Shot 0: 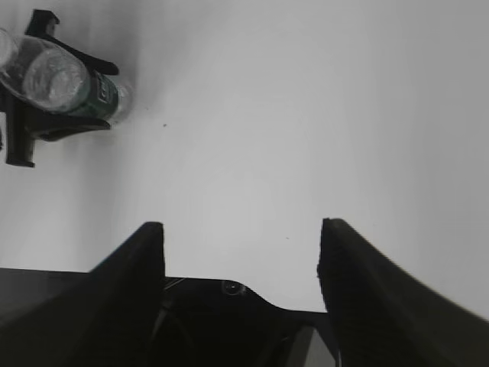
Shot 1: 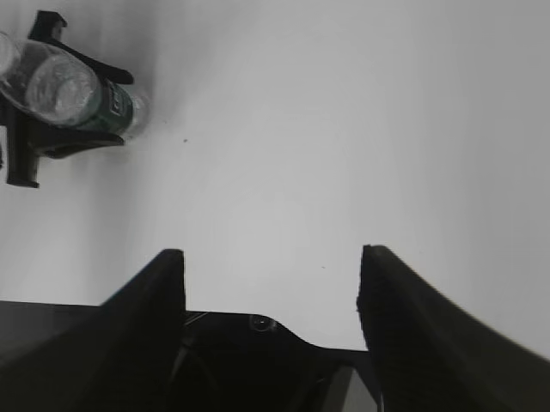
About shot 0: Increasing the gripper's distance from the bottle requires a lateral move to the right.
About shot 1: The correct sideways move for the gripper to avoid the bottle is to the right.
